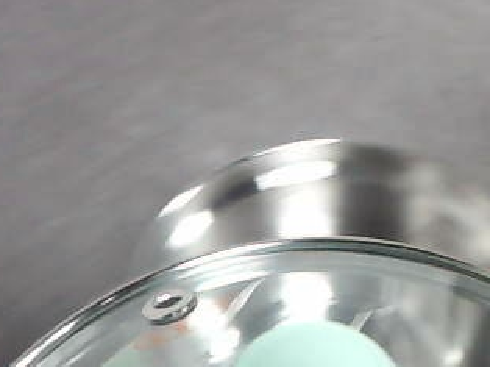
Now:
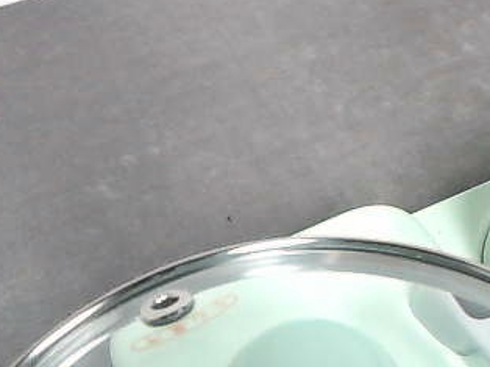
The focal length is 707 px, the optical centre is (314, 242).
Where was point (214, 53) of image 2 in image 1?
out of view
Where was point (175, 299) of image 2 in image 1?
moved
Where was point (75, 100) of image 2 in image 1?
out of view
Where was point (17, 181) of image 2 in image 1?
out of view
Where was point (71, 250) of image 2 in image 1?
out of view
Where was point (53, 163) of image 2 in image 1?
out of view
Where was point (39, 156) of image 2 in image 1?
out of view
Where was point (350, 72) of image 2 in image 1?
[0, 195]
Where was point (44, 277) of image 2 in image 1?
out of view
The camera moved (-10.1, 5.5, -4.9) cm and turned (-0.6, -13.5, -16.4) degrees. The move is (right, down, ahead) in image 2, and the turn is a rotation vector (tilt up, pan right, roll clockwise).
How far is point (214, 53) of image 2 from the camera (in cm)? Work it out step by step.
Match in image 1: out of view, so can't triangulate
Depth ≈ 55.3 cm
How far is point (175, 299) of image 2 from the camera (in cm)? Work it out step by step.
Match in image 1: it moved, so can't triangulate
Depth ≈ 17.7 cm
